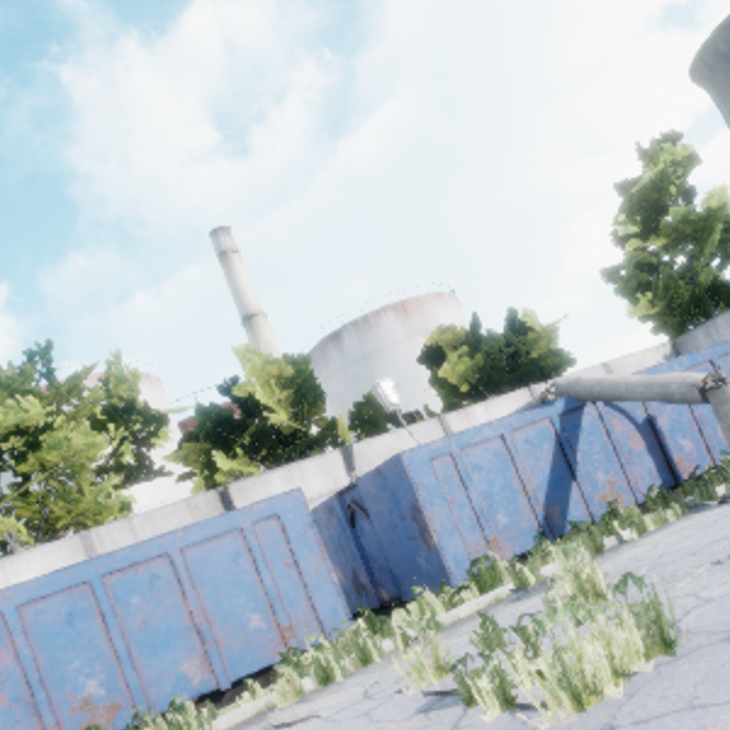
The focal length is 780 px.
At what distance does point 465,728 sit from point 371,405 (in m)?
17.9

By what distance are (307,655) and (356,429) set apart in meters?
12.7

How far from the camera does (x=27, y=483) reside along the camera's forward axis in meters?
19.0

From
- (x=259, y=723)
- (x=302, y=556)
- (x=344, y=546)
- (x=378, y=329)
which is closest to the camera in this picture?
(x=259, y=723)

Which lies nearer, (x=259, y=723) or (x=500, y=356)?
(x=259, y=723)

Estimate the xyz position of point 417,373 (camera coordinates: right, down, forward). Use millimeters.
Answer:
(3795, 957, 56460)

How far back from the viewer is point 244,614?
9656 millimetres

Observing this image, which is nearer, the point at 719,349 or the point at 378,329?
the point at 719,349

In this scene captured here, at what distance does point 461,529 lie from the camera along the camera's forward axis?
36.7 feet

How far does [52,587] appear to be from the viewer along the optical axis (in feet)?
29.3

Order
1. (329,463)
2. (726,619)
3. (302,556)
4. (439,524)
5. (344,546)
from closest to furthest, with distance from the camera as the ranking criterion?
(726,619) → (302,556) → (439,524) → (344,546) → (329,463)

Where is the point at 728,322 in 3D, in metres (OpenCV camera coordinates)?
(10.44, -1.07, 22.67)

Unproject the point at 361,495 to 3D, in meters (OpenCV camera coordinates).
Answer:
(-0.05, 2.19, 12.60)

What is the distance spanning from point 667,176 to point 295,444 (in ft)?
48.5

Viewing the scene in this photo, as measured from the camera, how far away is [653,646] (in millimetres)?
4052

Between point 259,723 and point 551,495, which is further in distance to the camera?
point 551,495

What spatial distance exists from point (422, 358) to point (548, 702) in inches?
934

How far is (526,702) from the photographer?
3951 millimetres

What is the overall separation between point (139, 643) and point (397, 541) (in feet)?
14.2

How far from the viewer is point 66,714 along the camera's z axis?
27.8 feet

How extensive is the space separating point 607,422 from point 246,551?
6459mm

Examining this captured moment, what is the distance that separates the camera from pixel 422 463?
1129 cm

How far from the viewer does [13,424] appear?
18947mm
